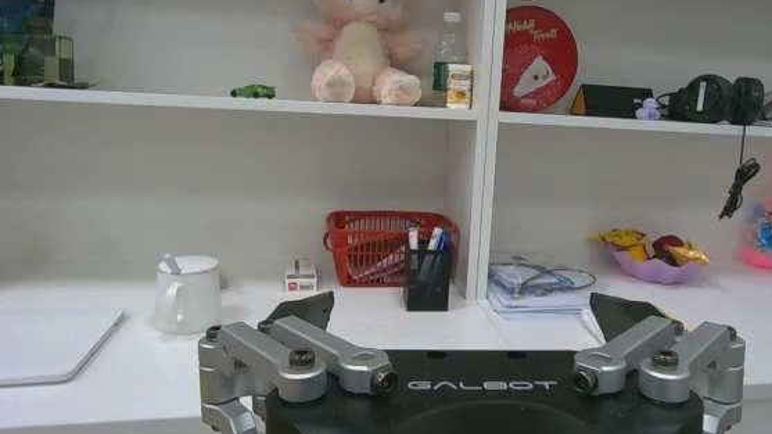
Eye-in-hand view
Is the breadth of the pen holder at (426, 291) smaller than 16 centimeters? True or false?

true

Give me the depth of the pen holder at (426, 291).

about 918 millimeters

